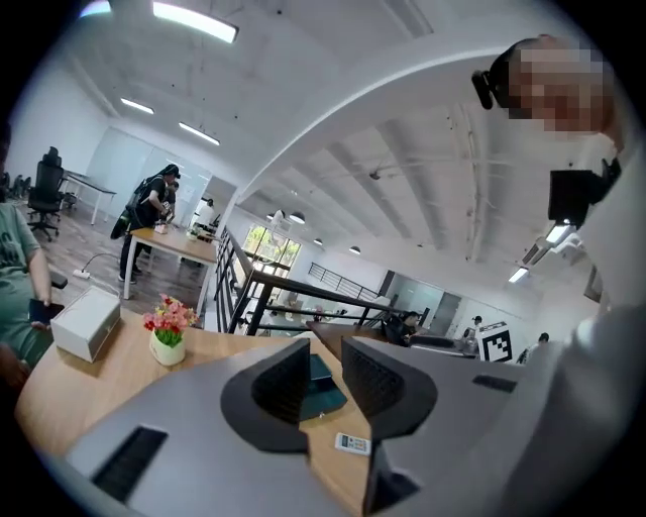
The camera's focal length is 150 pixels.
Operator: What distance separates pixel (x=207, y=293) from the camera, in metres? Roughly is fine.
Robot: From where the picture was taken, pixel (x=207, y=293) is about 2.03 metres away.
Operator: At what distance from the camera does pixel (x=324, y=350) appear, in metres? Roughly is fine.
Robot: Relative to the camera, pixel (x=324, y=350) sits at a depth of 0.86 metres.
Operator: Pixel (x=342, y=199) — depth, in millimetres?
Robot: From where the picture was taken, pixel (x=342, y=199) is about 4920 millimetres away.
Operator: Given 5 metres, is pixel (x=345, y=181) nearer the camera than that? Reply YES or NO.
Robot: YES
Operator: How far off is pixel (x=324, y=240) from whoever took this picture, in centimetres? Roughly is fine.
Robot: The depth of pixel (x=324, y=240) is 750 centimetres.
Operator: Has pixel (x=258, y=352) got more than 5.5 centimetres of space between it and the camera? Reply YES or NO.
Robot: YES
